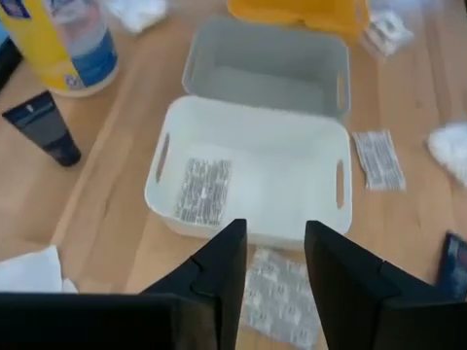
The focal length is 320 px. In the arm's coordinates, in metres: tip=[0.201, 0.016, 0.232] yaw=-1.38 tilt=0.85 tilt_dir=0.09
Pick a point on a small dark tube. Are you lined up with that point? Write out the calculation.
Small dark tube: at (34, 116)
Going straight down, the gripper lands at: (228, 309)
Error right in the image: about -0.201 m
Error up in the image: about 0.164 m
Image right, in the arm's axes = (cos(yaw), sin(yaw)) = (cos(-1.38), sin(-1.38)) = (0.190, -0.982)
Image up, in the arm's axes = (-sin(yaw), cos(yaw)) = (0.982, 0.190)
Move = error right * image right + error up * image up = -0.201 * (0.190, -0.982) + 0.164 * (0.982, 0.190) = (0.123, 0.229) m
Goal = tip + move = (0.201, 0.016) + (0.123, 0.229) = (0.324, 0.245) m
Distance to move = sqrt(0.123^2 + 0.229^2) = 0.260 m
Lined up (within 0.02 m)? 0.260 >= 0.02, so no
